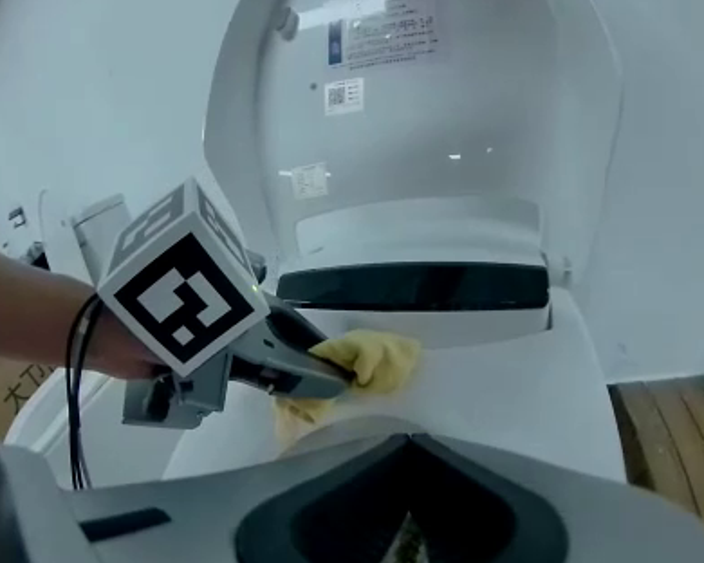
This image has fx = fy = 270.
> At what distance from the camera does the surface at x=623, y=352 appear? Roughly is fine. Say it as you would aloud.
forty centimetres
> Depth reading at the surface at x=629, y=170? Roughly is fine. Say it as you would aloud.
twenty-eight centimetres
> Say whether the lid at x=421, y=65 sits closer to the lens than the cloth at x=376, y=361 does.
no
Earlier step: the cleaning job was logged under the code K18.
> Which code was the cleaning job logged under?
The cleaning job was logged under the code K18.
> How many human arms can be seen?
Just one
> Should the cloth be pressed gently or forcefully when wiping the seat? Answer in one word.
Gently
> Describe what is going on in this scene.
A person's arm is working a hand-held gripper that holds a yellow cloth against a white toilet seat. The toilet lid is raised and has some stickers on it, and a cube with black and white markers is mounted on the gripper. Pale walls and a bit of wooden floor can be seen around the toilet.
